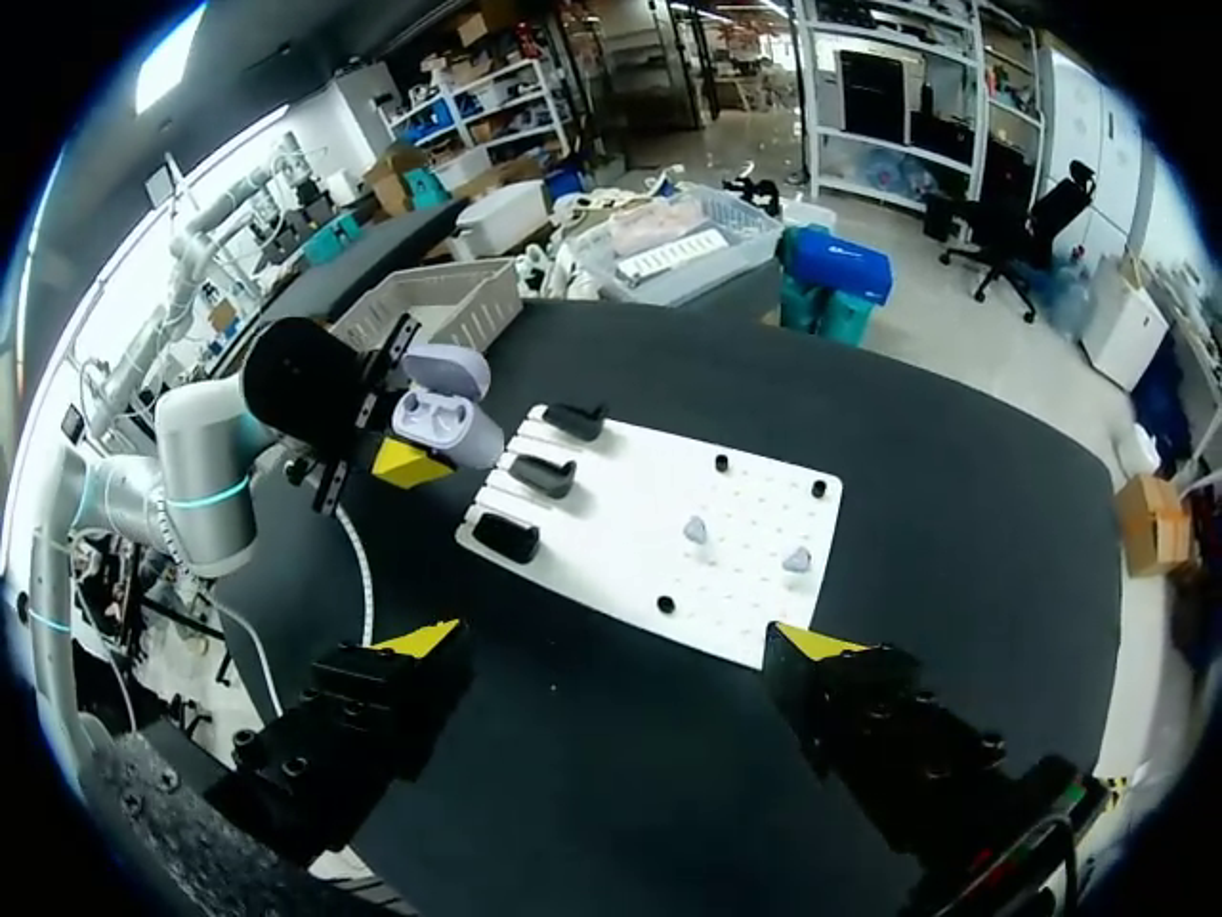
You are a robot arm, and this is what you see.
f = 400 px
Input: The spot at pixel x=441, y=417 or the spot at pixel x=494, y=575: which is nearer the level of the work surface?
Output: spot at pixel x=494, y=575
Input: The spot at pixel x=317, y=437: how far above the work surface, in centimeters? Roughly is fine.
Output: 18
